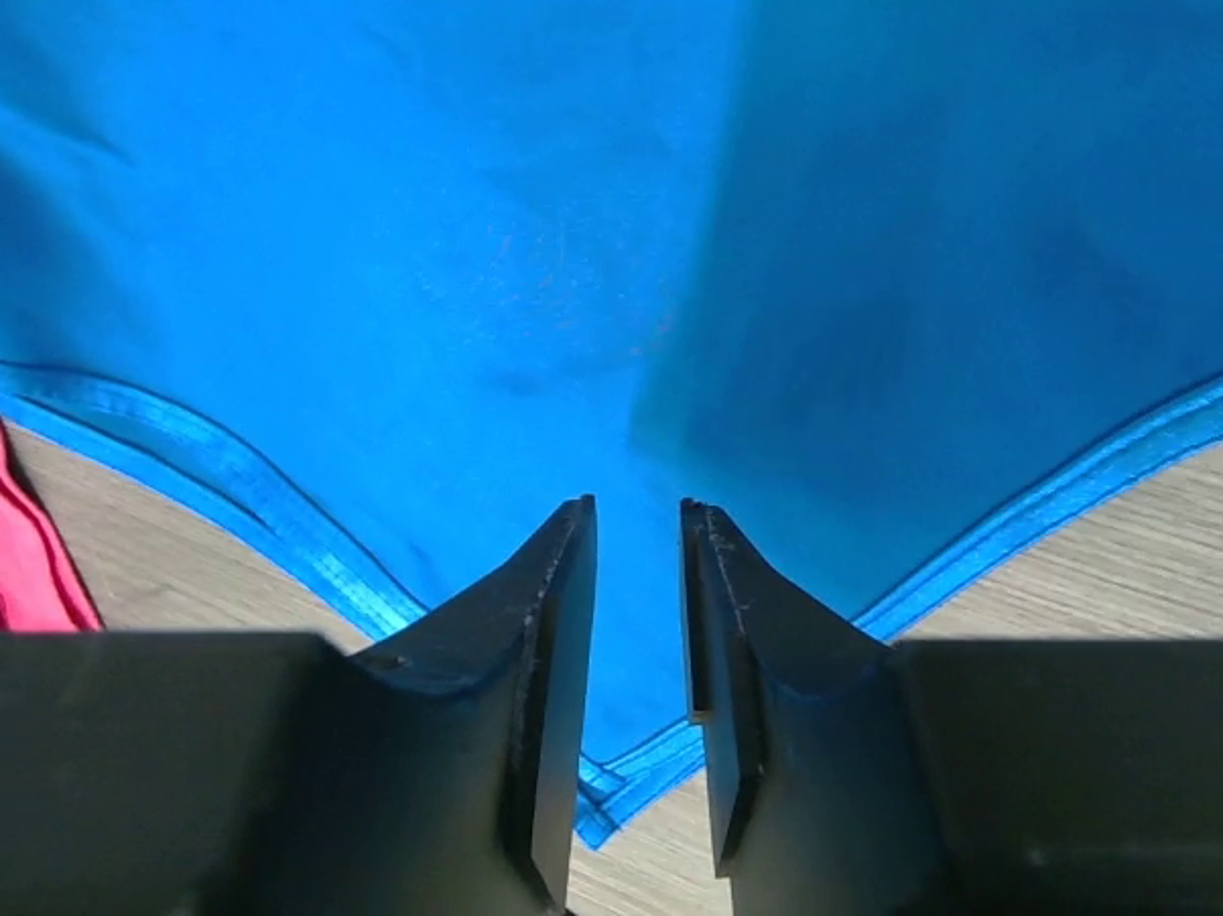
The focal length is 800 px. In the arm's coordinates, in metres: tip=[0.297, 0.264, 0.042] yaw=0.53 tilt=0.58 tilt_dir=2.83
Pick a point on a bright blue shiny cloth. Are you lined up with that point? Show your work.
Bright blue shiny cloth: at (882, 246)
Spot straight below the gripper: (686, 466)
Offset right in the image ≈ 0.034 m
Offset up in the image ≈ 0.050 m
Image right, in the arm's axes = (cos(yaw), sin(yaw)) = (cos(0.53), sin(0.53)) = (0.863, 0.506)
Image up, in the arm's axes = (-sin(yaw), cos(yaw)) = (-0.506, 0.863)
Move = offset right * image right + offset up * image up = 0.034 * (0.863, 0.506) + 0.050 * (-0.506, 0.863) = (0.004, 0.060) m
Goal = tip + move = (0.297, 0.264) + (0.004, 0.060) = (0.301, 0.324) m
Distance to move = sqrt(0.004^2 + 0.060^2) = 0.060 m
Lined up (within 0.02 m)? 0.060 >= 0.02, so no
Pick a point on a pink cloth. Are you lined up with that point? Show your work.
Pink cloth: at (43, 592)
Spot straight below the gripper: (686, 466)
Offset right in the image ≈ -0.269 m
Offset up in the image ≈ -0.116 m
Image right, in the arm's axes = (cos(yaw), sin(yaw)) = (cos(0.53), sin(0.53)) = (0.863, 0.506)
Image up, in the arm's axes = (-sin(yaw), cos(yaw)) = (-0.506, 0.863)
Move = offset right * image right + offset up * image up = -0.269 * (0.863, 0.506) + (-0.116) * (-0.506, 0.863) = (-0.173, -0.236) m
Goal = tip + move = (0.297, 0.264) + (-0.173, -0.236) = (0.124, 0.028) m
Distance to move = sqrt((-0.173)^2 + (-0.236)^2) = 0.293 m
Lined up (within 0.02 m)? 0.293 >= 0.02, so no
